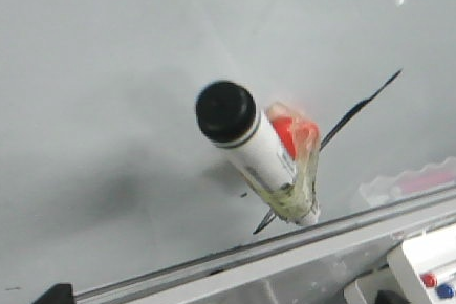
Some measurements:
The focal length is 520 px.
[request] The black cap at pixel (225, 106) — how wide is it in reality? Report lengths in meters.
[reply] 0.014 m
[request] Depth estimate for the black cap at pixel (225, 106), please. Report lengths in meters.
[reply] 0.121 m
